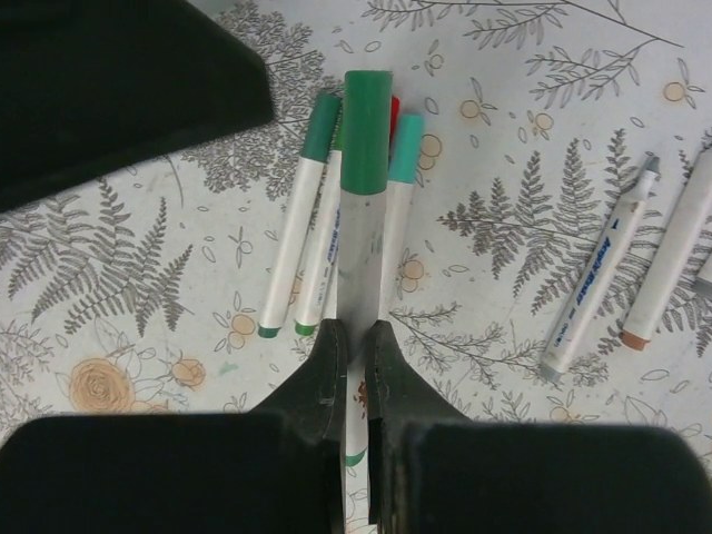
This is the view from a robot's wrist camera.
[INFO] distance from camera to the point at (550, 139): 0.218 m
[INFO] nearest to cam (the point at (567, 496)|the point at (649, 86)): the point at (567, 496)
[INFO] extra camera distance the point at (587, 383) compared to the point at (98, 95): 0.162 m
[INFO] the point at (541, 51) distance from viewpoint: 0.212 m
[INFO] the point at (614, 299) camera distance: 0.227 m
